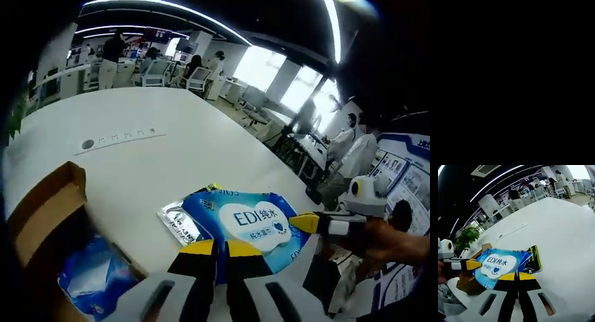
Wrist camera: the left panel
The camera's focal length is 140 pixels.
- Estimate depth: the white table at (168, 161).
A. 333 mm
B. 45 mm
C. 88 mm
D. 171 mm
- A. 333 mm
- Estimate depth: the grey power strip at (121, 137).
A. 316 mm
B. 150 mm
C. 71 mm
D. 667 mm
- A. 316 mm
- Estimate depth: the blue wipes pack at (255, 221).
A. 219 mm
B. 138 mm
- B. 138 mm
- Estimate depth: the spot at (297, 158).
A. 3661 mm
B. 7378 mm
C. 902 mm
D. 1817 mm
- D. 1817 mm
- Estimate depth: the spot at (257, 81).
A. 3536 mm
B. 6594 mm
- A. 3536 mm
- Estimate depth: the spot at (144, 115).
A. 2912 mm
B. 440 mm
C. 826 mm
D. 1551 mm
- B. 440 mm
